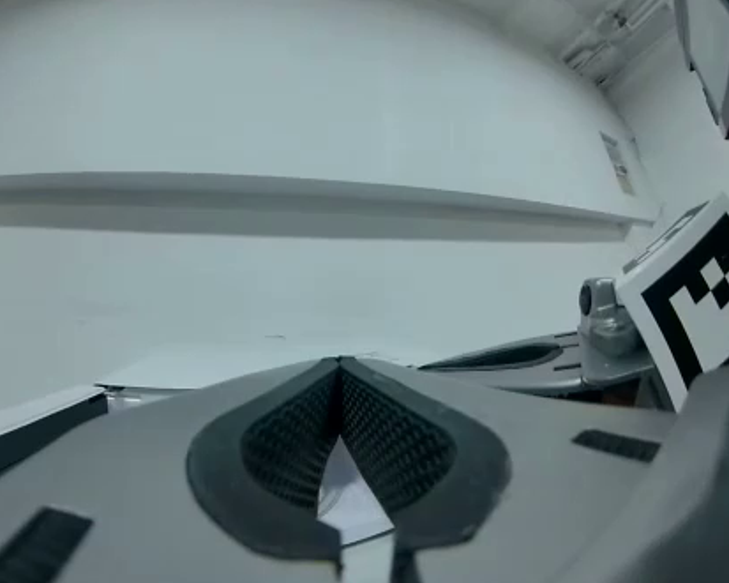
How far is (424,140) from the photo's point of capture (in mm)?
820

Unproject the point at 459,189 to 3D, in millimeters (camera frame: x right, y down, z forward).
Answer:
(333, -335, 848)

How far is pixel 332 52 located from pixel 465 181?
696 mm

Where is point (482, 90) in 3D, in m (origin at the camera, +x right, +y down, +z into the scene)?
(0.584, -0.893, 0.975)

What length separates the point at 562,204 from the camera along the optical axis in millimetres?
1060

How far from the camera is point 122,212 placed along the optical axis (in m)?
0.594

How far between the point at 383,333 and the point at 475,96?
1.077 metres

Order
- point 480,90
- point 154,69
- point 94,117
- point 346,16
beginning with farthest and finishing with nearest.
point 480,90 > point 346,16 > point 154,69 > point 94,117

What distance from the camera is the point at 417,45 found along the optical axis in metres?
0.880

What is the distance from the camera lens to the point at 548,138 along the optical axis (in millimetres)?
1107

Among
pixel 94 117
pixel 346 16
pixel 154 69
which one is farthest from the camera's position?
pixel 346 16

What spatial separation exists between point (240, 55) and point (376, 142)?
22.71 inches

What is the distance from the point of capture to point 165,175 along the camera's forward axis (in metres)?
0.558

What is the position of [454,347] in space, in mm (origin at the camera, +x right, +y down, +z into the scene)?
(317, 201, 948)

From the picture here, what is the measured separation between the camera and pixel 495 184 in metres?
0.910

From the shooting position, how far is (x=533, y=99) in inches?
44.49

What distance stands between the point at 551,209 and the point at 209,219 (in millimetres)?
1418

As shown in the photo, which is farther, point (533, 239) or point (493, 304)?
point (533, 239)

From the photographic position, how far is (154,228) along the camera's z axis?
0.633 meters

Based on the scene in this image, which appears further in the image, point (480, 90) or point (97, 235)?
point (480, 90)

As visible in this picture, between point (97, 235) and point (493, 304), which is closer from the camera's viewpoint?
point (97, 235)

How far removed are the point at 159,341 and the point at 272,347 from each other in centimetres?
32.8

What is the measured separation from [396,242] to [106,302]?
3.067 feet
